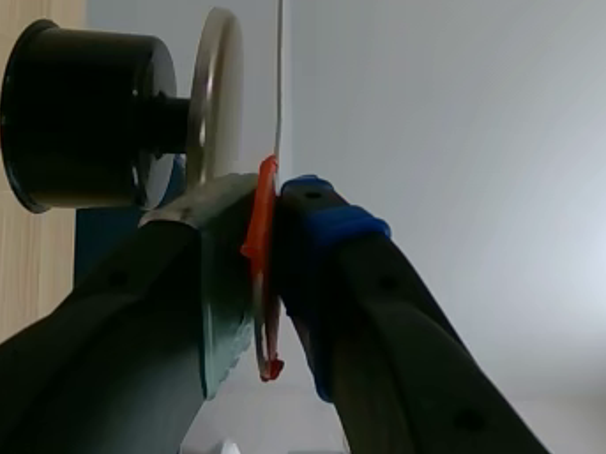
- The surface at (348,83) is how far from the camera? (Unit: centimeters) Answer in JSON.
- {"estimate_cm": 129.1}
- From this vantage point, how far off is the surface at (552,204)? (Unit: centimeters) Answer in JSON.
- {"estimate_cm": 161.6}
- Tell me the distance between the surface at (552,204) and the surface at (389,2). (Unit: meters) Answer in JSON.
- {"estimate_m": 0.740}
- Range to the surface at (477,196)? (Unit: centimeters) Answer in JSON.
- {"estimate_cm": 159.4}
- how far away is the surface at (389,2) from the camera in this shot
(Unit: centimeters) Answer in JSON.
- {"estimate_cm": 111.9}
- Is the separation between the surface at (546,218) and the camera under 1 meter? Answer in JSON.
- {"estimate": false}
